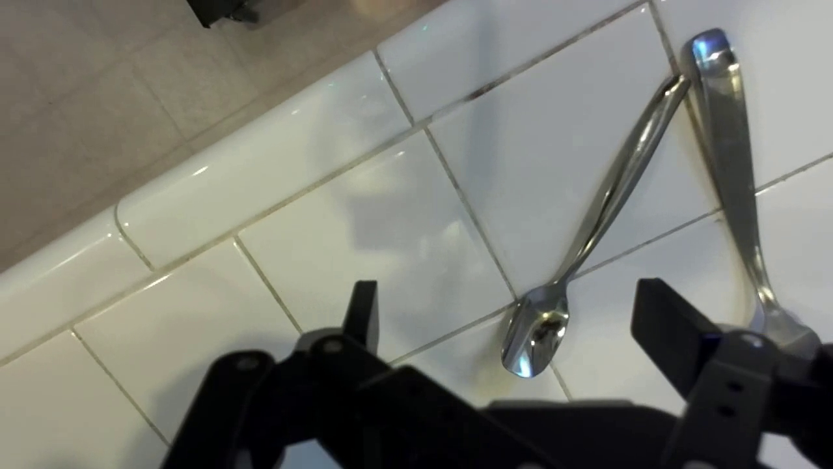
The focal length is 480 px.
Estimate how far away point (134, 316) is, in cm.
26.4
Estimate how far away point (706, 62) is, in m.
0.211
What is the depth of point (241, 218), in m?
0.245
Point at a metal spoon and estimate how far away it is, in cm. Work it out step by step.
Position in the image: (542, 314)
Opposite edges: (514, 372), (651, 98)
Size in pixels = sqrt((651 - 514)**2 + (372 - 98)**2) = 306 px
Real size ~ 15.1 cm
Distance from the camera = focal length * real size / size in pixels = 480 * 15.1 / 306 = 23.7 cm
